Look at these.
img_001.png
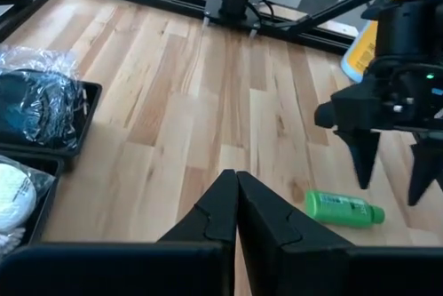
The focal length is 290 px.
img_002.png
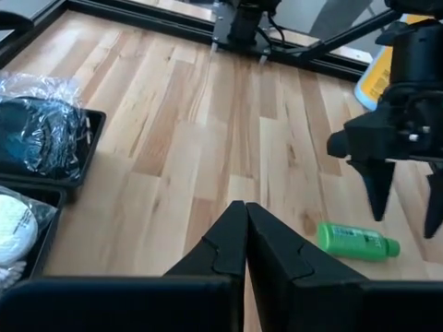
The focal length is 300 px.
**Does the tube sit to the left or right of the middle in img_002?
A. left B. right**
B

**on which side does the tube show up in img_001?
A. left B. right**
B

